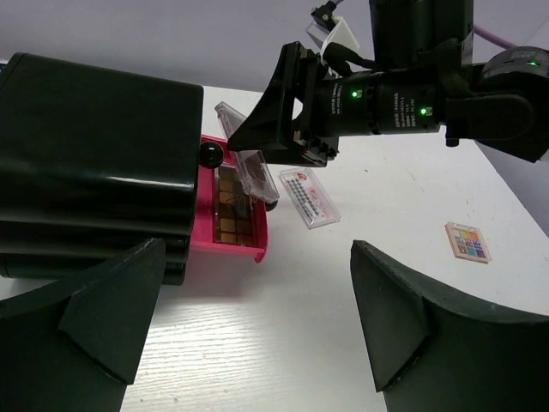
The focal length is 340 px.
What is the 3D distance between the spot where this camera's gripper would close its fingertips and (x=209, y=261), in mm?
327

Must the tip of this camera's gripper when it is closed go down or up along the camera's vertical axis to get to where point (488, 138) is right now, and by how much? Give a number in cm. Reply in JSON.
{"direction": "up", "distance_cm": 6.8}

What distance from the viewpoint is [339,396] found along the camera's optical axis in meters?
0.403

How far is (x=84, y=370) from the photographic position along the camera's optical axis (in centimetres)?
8.7

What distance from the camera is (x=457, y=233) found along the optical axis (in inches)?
24.97

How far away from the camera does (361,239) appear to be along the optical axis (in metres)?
0.562

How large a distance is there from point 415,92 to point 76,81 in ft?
1.052

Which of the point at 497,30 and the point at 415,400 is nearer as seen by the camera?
the point at 415,400

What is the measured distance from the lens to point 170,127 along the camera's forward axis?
33.4 centimetres

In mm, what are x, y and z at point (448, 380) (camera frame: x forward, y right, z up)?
(68, 37, -35)

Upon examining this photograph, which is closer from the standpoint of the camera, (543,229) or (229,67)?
(229,67)

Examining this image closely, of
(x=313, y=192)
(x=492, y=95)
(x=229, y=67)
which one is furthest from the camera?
(x=229, y=67)

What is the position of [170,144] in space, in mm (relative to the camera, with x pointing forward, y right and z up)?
(321, -93, 62)

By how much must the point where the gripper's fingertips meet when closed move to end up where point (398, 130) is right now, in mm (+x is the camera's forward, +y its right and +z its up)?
(143, 119, 86)

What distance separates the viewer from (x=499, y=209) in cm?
71.9

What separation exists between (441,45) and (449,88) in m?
0.032

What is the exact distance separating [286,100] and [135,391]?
0.335 meters

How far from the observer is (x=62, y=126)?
11.74 inches

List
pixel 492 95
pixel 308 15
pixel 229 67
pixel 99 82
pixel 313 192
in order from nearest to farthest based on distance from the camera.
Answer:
pixel 492 95, pixel 99 82, pixel 313 192, pixel 308 15, pixel 229 67

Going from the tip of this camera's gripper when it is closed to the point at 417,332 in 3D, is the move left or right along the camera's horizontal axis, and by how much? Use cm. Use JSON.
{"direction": "right", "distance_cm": 4.2}

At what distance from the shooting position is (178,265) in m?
0.382

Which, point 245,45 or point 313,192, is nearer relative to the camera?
point 313,192

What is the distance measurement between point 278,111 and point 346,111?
0.206ft

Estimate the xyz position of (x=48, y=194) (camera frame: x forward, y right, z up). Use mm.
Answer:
(274, -180, 12)

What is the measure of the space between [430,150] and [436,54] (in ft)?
1.943

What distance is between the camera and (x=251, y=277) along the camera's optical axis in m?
0.466

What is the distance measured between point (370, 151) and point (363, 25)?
0.255 meters
